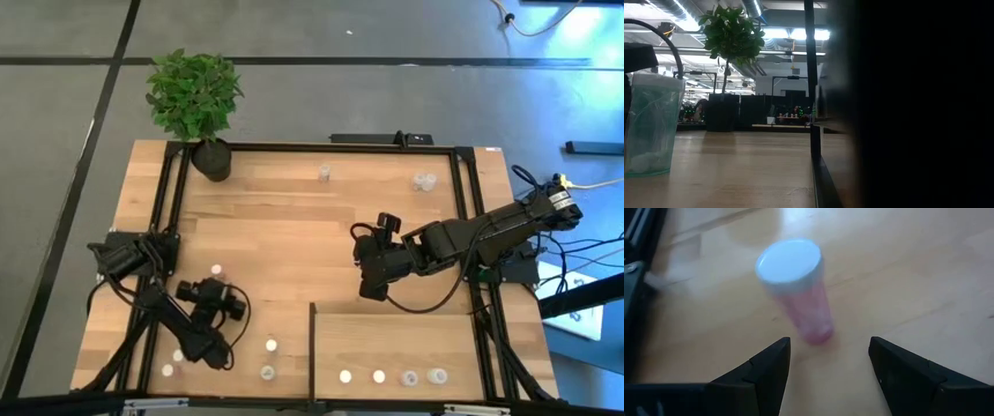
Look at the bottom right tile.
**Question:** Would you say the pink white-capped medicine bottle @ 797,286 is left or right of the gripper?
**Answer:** left

